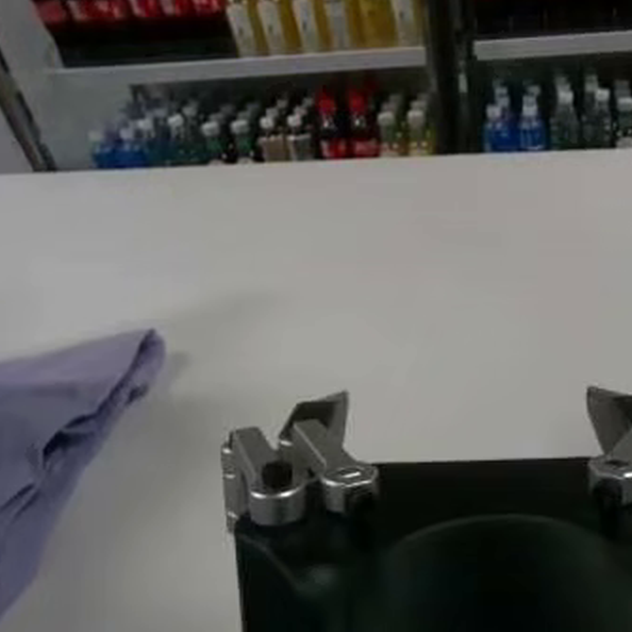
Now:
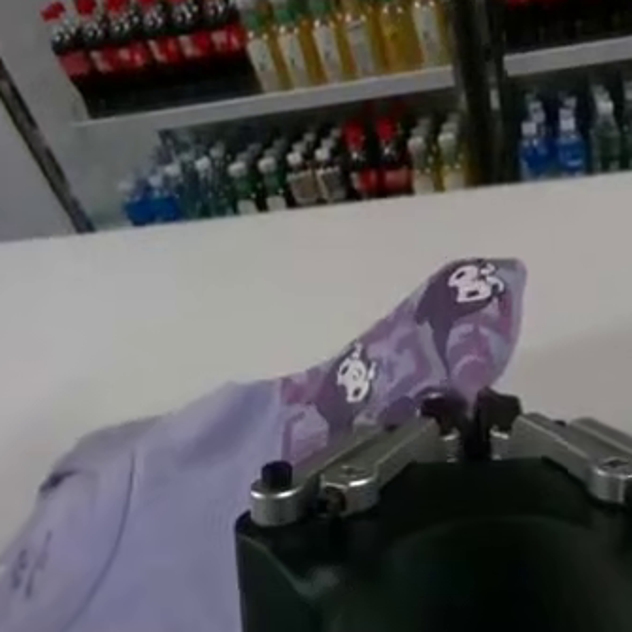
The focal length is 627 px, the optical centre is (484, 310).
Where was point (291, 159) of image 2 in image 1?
[263, 123]
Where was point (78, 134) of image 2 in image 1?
[50, 82]
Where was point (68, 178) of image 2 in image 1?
[38, 124]
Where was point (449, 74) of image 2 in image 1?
[422, 54]
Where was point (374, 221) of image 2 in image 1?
[343, 177]
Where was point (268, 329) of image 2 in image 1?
[248, 258]
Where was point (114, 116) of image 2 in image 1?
[88, 66]
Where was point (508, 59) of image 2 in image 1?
[478, 44]
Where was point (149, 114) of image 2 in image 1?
[124, 67]
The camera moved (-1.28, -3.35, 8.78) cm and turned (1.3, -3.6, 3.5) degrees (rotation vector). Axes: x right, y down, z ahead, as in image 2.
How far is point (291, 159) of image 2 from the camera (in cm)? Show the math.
Match in image 1: (263, 123)
Lens distortion: small
With the camera's turn undone = (263, 123) rotated by (-1.3, 3.6, -3.5) degrees = (297, 154)
Disparity in x = 297 − 291 = 6 px, too small to triangulate
Depth by eye ≈ 145.7 cm
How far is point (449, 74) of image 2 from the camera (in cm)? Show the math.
Match in image 1: (422, 54)
Lens distortion: small
With the camera's turn undone = (422, 54) rotated by (-1.3, 3.6, -3.5) degrees = (447, 75)
Disparity in x = 447 − 449 = -2 px, too small to triangulate
Depth by eye ≈ 128.0 cm
